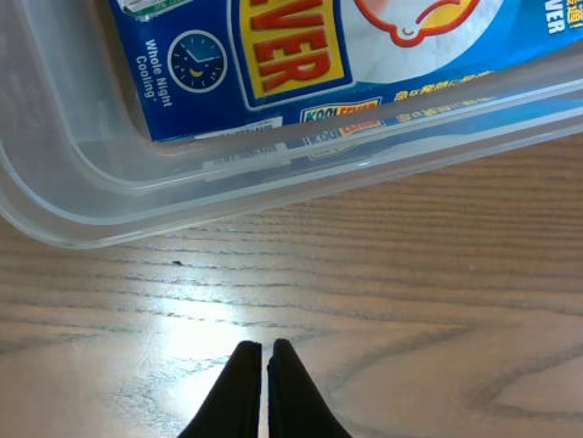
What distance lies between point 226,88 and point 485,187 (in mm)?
138

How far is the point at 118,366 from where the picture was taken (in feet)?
0.62

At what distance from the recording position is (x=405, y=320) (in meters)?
0.21

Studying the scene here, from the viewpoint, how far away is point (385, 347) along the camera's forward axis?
0.703ft

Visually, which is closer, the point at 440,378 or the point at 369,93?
the point at 369,93

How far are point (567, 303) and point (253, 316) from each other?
17.4cm

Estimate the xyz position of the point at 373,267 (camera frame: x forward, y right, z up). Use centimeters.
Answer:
(20.2, 4.0, -2.4)

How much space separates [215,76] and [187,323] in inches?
4.60

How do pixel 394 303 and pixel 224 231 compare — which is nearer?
pixel 224 231

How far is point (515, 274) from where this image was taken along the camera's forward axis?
0.22 m

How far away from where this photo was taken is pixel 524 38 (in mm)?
162

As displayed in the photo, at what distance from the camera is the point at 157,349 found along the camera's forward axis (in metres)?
0.19

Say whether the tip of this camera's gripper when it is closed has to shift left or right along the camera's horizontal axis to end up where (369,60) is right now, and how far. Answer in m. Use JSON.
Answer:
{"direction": "right", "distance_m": 0.039}

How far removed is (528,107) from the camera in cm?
19.6

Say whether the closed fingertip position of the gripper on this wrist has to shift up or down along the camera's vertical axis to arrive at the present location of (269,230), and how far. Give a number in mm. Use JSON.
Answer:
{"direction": "up", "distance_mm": 28}

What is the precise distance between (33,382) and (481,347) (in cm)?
23.6

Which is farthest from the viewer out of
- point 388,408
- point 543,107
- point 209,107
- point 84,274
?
point 388,408

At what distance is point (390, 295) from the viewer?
20.8cm

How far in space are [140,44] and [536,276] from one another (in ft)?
0.73

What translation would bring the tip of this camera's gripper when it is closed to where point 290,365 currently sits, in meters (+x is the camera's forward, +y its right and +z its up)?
(-0.017, 0.009, 0.005)

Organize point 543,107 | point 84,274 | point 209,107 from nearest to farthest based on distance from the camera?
point 209,107
point 84,274
point 543,107

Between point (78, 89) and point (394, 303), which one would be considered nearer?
point (78, 89)

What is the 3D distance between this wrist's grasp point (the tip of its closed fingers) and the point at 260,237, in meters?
0.10

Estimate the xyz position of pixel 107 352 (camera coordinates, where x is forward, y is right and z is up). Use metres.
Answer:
(0.186, -0.091, -0.066)

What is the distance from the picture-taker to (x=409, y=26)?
0.495 ft

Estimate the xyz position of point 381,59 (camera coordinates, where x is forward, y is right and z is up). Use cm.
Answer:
(15.3, 3.4, 6.1)

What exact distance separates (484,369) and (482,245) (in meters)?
0.07
